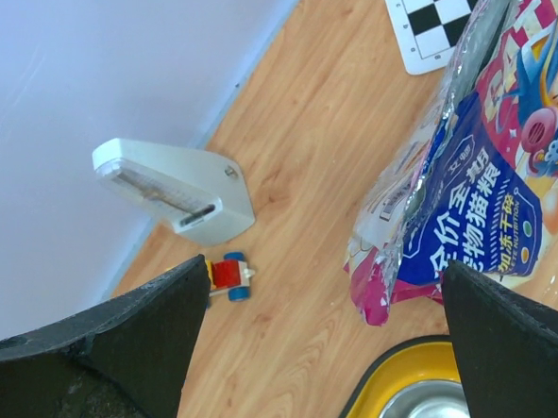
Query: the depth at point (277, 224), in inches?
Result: 21.7
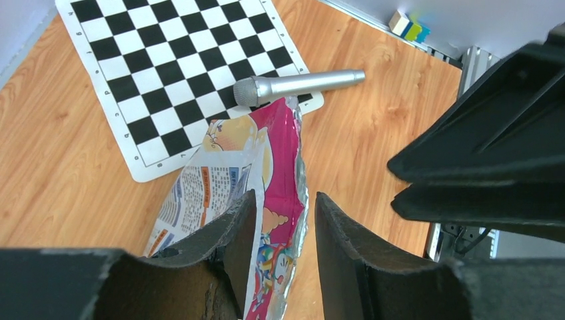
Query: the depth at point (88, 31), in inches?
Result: 17.9
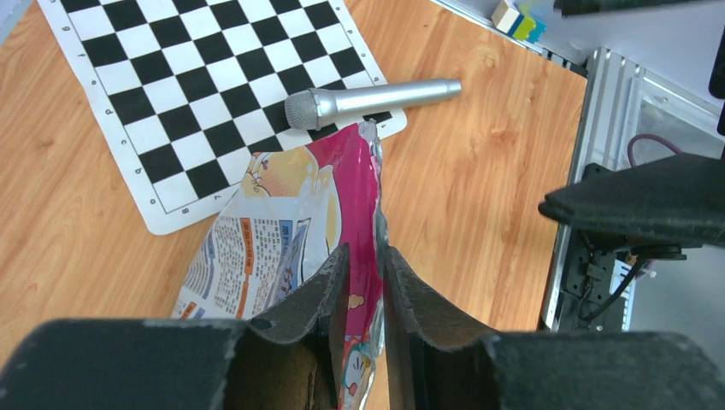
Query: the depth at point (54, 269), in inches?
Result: 14.6
